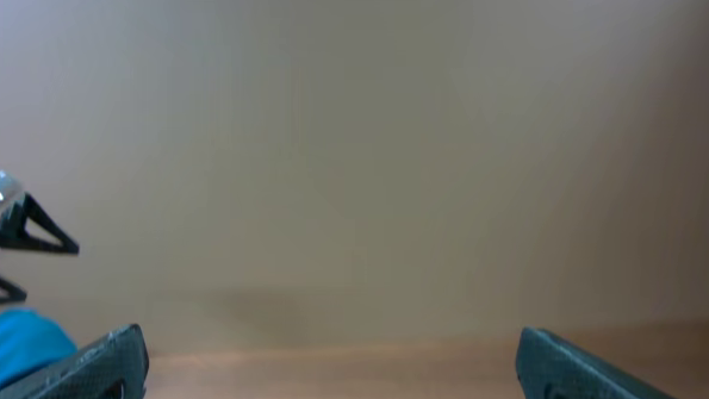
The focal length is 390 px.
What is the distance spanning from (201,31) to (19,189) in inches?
12.74

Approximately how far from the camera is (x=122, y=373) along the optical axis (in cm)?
8.1

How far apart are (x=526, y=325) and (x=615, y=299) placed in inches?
5.27

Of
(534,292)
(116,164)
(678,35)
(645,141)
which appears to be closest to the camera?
(678,35)

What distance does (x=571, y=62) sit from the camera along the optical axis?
20.11 inches

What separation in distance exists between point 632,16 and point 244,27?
0.509 m

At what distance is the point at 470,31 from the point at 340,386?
1.769 ft

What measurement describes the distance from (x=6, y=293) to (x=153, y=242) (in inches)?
10.95

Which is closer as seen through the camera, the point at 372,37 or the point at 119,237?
the point at 372,37

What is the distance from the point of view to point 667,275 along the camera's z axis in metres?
0.571

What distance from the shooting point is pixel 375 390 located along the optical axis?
559 millimetres

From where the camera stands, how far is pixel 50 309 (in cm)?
78.1

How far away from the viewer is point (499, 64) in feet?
1.720

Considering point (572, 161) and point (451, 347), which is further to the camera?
point (451, 347)

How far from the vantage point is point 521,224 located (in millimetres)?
583

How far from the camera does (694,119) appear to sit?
512mm

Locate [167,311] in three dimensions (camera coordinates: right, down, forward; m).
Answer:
(-0.364, 0.218, 0.731)

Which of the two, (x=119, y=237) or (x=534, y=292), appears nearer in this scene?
(x=534, y=292)

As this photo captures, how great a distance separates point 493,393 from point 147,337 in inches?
25.64

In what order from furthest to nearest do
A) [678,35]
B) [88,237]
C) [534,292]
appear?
[88,237]
[534,292]
[678,35]

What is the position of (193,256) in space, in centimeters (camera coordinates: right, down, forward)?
(-29.2, 10.4, 68.9)

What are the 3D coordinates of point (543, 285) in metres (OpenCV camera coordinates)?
(0.291, 0.133, 0.603)

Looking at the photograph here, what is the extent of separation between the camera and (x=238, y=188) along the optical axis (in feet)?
2.091
